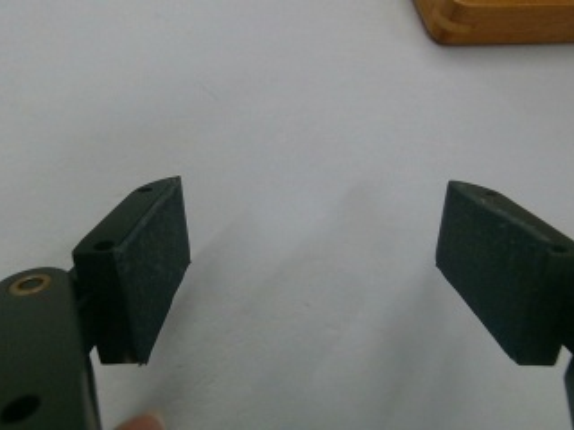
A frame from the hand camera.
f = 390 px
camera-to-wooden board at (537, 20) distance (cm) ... 16.7
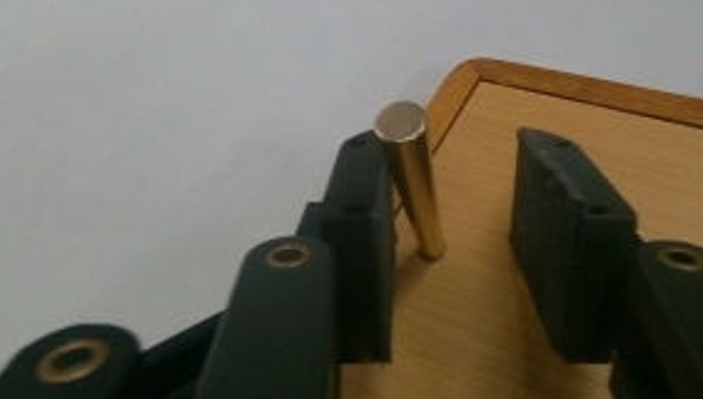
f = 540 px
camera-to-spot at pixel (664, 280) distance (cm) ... 6.6
